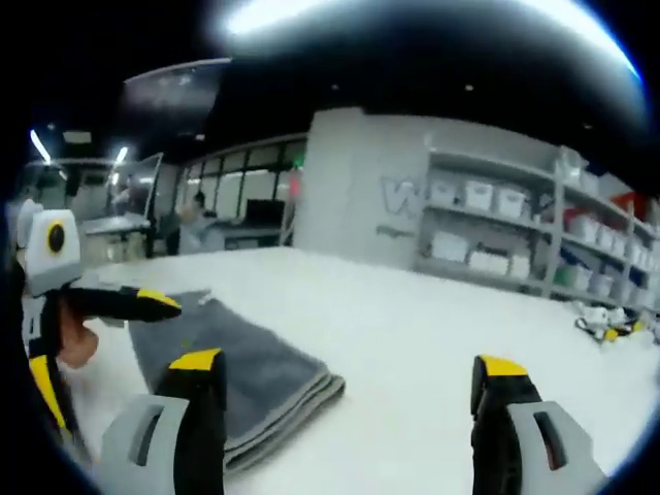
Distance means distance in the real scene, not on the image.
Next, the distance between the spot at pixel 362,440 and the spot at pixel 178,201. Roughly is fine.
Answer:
5774 mm
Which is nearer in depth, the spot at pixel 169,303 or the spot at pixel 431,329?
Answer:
The spot at pixel 169,303
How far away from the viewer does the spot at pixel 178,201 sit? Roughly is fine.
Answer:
4050 mm
